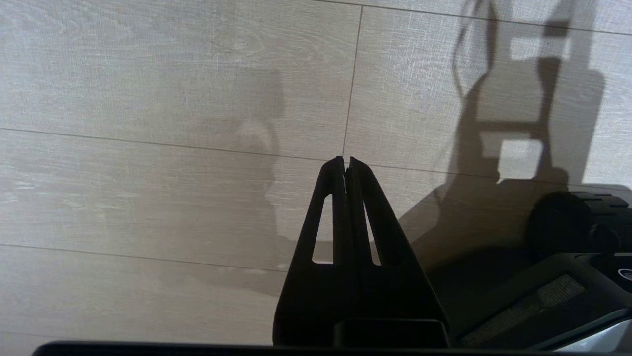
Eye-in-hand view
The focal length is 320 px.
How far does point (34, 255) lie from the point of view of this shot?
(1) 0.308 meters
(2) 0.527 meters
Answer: (2)
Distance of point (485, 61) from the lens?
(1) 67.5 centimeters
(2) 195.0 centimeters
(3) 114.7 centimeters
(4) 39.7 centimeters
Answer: (4)
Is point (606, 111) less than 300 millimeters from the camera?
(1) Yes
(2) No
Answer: (2)
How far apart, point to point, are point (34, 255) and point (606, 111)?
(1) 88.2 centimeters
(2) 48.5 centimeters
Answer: (1)
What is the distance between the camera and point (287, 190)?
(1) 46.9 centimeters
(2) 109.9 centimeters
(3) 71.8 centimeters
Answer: (1)
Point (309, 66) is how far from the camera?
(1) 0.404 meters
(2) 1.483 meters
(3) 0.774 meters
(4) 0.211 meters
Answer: (1)
